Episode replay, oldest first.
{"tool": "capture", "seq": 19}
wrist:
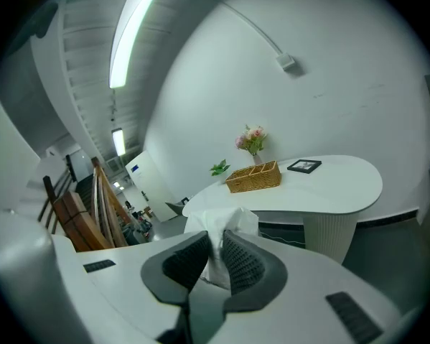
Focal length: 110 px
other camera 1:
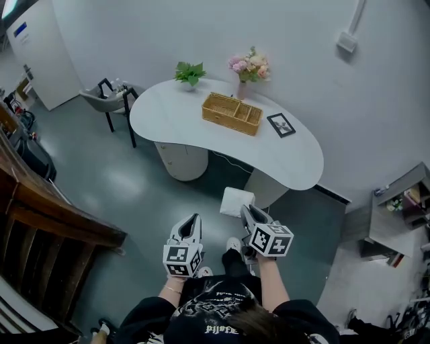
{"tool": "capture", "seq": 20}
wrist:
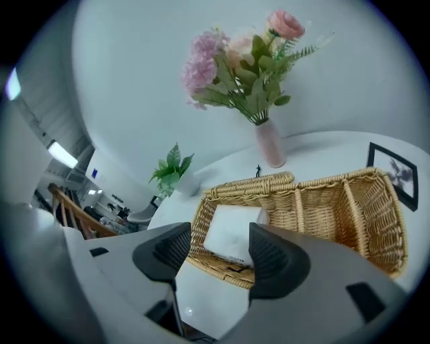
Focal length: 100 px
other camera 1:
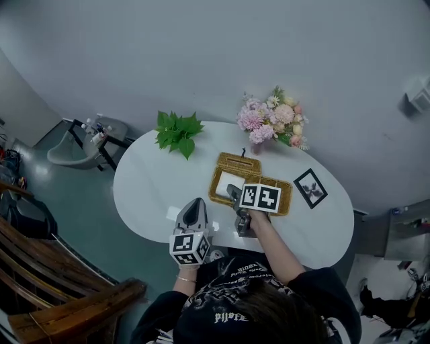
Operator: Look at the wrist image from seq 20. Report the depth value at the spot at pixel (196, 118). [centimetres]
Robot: I'd estimate 35.7 centimeters.
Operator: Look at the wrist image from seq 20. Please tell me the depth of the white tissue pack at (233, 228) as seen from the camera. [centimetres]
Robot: Around 15.9 centimeters.
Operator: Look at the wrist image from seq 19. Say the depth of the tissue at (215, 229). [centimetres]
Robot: Approximately 10.4 centimeters.
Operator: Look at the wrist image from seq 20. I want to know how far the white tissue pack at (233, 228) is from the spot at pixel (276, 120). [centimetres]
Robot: My estimate is 32.6 centimeters.
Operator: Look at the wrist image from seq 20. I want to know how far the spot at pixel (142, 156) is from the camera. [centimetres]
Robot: Roughly 74.3 centimeters from the viewpoint.
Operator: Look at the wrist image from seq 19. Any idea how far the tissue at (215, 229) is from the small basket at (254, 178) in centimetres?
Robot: 48.9 centimeters
